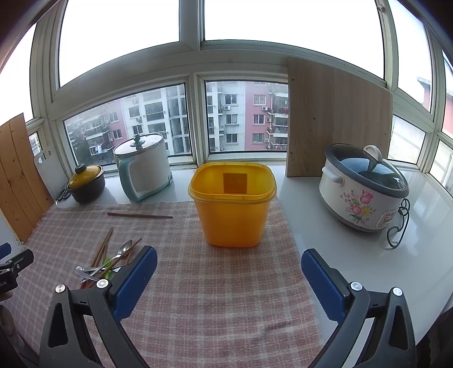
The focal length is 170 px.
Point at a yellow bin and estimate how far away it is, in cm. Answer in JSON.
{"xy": [238, 224], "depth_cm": 29.4}
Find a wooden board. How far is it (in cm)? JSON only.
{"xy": [334, 106], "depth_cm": 45.3}
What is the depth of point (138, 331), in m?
0.198
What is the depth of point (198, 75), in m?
0.451
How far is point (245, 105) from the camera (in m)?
0.564
